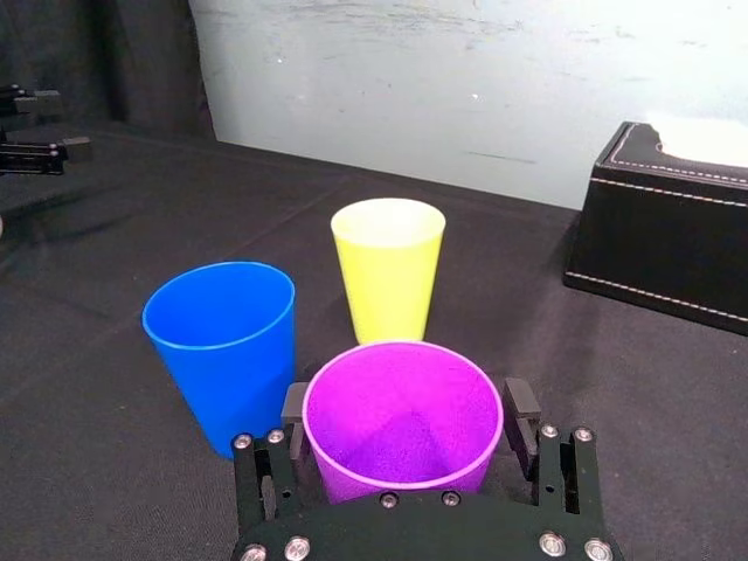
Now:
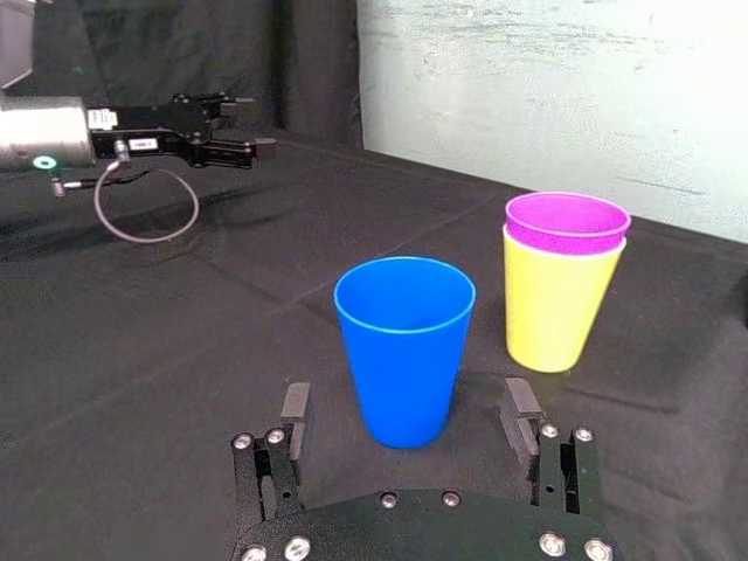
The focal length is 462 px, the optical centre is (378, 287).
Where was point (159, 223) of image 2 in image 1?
out of view
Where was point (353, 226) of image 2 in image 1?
[198, 225]
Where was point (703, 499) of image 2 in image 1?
hidden
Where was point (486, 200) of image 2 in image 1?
[339, 185]
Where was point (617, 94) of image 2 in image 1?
[454, 73]
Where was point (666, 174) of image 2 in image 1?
[504, 147]
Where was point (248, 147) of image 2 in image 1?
[54, 150]
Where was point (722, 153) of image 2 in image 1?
[545, 126]
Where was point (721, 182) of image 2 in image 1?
[548, 152]
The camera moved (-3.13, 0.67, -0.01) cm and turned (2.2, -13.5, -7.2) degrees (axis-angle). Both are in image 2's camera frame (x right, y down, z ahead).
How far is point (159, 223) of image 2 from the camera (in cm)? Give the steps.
Match in image 1: out of view, so can't triangulate
Estimated depth ≈ 49.1 cm
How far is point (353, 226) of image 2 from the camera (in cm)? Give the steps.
Match in image 1: (198, 225)
Lens distortion: small
With the camera's turn undone = (198, 225) rotated by (-2.2, 13.5, 7.2) degrees = (322, 232)
Shift in x = 322 − 353 = -31 px
Pixels from centre = 322 − 378 = -56 px
Depth = (focal length × move right − pixels from centre × move ahead) / shift = (462 × (-3.13) − (-56) × (-0.01)) / (-31) = (-1446.06 − 0.56) / (-31) = -1446.62 / (-31) = 46.7 cm
